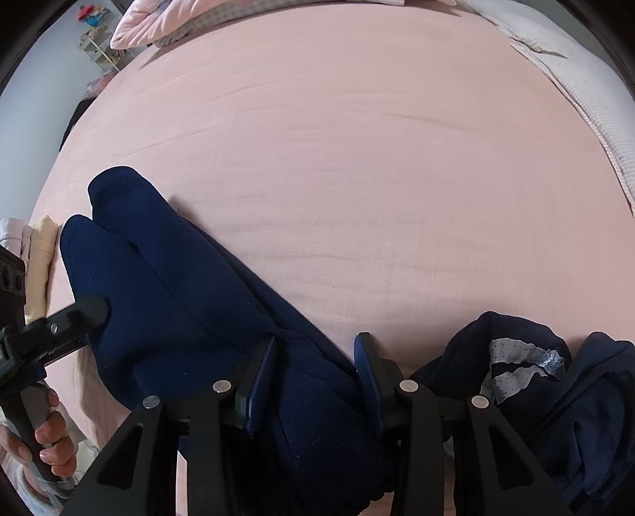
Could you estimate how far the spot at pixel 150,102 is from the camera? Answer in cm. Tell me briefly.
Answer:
About 32.0cm.
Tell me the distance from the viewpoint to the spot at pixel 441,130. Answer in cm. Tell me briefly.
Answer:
Approximately 16.6cm.
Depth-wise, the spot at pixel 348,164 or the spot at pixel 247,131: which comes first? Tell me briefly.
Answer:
Should be the spot at pixel 348,164.
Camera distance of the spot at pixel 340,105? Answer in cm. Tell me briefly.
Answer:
Roughly 19.3cm from the viewpoint.
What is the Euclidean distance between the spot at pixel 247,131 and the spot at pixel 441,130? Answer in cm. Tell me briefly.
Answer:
Straight line: 18.4cm.
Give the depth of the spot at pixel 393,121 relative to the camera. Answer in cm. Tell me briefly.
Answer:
I'd estimate 17.7cm.
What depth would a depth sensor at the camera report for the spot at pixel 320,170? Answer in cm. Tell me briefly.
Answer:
It's about 17.7cm away.
